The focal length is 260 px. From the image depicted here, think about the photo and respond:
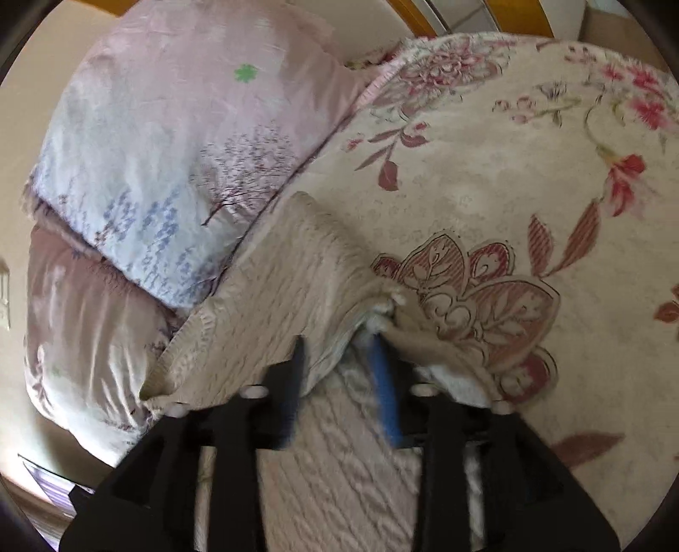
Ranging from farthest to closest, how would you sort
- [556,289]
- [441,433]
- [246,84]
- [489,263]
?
[246,84], [489,263], [556,289], [441,433]

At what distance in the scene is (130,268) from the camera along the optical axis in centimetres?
26.5

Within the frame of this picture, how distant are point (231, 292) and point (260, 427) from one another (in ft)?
0.713

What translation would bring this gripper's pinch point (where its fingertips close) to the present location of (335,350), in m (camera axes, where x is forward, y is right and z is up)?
(0.002, -0.003, -0.002)

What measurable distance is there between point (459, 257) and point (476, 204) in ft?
0.111

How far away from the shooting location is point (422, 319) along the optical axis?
11.4 cm

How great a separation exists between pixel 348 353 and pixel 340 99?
28.5 centimetres

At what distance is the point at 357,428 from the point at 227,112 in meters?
0.294

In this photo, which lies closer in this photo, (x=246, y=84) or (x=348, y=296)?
(x=348, y=296)

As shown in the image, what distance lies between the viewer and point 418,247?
14.3 cm

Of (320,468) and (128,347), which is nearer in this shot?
(320,468)

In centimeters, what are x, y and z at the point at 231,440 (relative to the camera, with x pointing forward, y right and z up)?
(5.5, -2.9, -4.4)

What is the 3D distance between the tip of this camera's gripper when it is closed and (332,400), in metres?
0.034

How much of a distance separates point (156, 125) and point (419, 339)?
308 mm

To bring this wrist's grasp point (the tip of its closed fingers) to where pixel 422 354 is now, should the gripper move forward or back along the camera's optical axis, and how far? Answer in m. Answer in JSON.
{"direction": "back", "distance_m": 0.029}

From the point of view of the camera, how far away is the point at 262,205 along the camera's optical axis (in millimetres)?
302

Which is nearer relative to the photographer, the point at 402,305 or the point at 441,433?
the point at 441,433

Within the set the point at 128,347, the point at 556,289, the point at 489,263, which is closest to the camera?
the point at 556,289

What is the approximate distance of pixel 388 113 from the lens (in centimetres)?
23.0

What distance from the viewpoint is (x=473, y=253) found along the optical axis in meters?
0.118

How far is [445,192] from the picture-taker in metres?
0.145

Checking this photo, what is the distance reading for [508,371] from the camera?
86 mm

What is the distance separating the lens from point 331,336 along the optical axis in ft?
0.431

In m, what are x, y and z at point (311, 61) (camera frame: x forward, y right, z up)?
(0.230, -0.032, 0.250)

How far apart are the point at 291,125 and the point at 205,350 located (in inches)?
10.51

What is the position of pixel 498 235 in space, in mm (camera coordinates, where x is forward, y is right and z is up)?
(111, 78, 20)

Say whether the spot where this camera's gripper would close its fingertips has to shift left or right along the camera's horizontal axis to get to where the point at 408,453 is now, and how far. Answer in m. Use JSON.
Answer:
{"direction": "right", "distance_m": 0.029}
